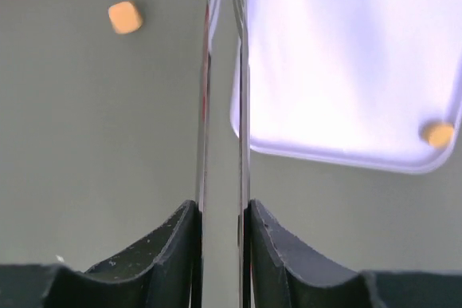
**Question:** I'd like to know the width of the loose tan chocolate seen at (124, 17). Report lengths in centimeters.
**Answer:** Roughly 3.1 centimeters.

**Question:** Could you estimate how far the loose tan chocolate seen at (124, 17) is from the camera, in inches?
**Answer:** Roughly 12.0 inches.

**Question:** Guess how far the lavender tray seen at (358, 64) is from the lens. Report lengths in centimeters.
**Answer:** Roughly 30.8 centimeters.

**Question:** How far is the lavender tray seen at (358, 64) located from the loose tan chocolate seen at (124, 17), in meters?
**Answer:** Roughly 0.235 meters.

